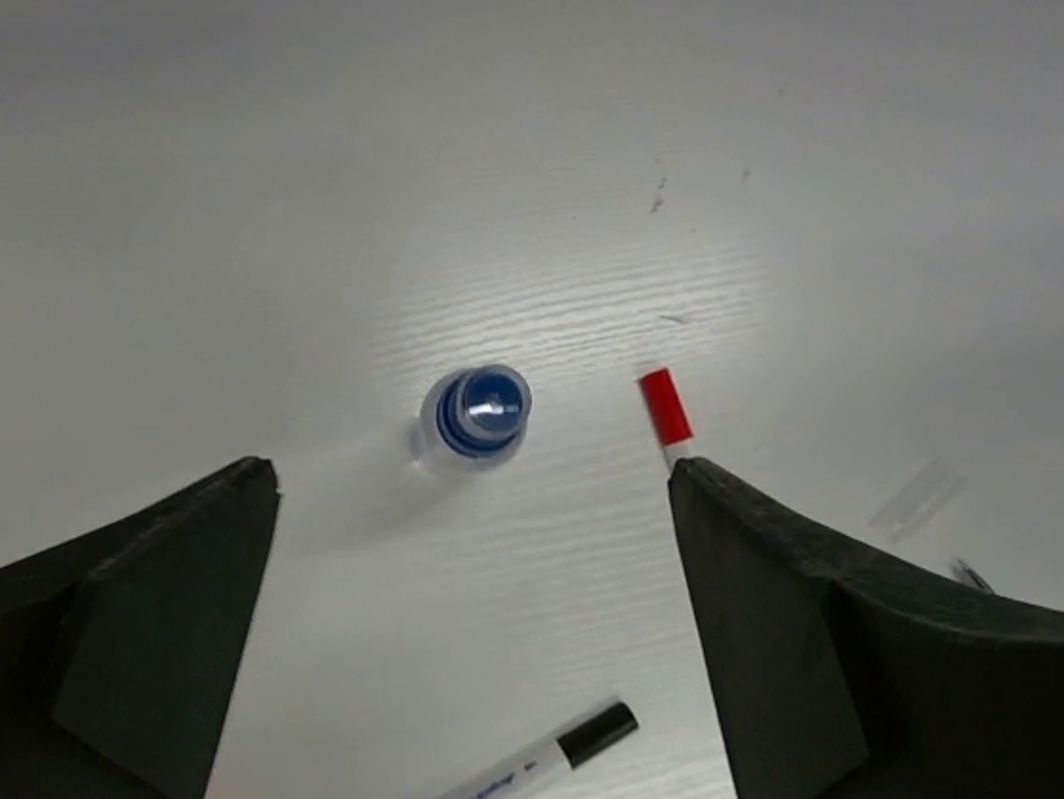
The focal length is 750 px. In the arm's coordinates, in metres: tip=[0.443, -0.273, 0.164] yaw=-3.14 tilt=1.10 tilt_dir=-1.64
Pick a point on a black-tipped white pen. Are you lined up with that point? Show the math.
Black-tipped white pen: at (548, 759)
Where the gripper would land if lowered vertically: (434, 508)
Offset right in the picture ≈ 0.044 m
Offset up in the picture ≈ -0.091 m
Picture right, in the arm's axes = (cos(yaw), sin(yaw)) = (cos(-3.14), sin(-3.14)) = (-1.000, -0.002)
Picture up, in the arm's axes = (-sin(yaw), cos(yaw)) = (0.002, -1.000)
Move = offset right × picture right + offset up × picture up = 0.044 × (-1.000, -0.002) + (-0.091) × (0.002, -1.000) = (-0.044, 0.091) m
Goal = tip + move = (0.443, -0.273) + (-0.044, 0.091) = (0.399, -0.182) m
Length of the move = √((-0.044)² + 0.091²) = 0.101 m
Lined up (within 0.02 m)? 0.101 ≥ 0.02, so no
